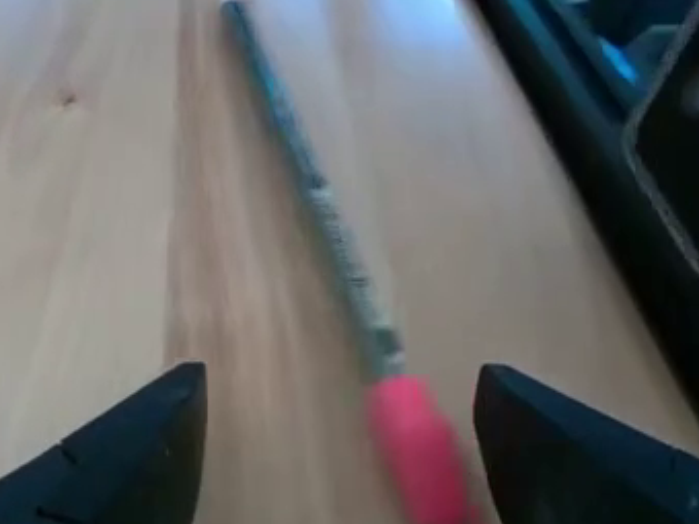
Could you tell me how far apart the thin pencil at (315, 202) and the point at (445, 485) really are? (in inches)
2.7
Estimate the camera's range to the thin pencil at (315, 202). (in inches)
5.9
How far into the scene is the point at (50, 175), counting from the camera? (in inches)
6.3
What's the depth of the point at (136, 140) in this frame? (in inches)
6.7
Which has the larger distance to the camera, the point at (17, 87) or the point at (253, 465)?
point at (17, 87)
What distance separates the point at (677, 262) from the camera? (in inches)
5.4
Let me know the depth of the point at (371, 109). (in inches)
7.3
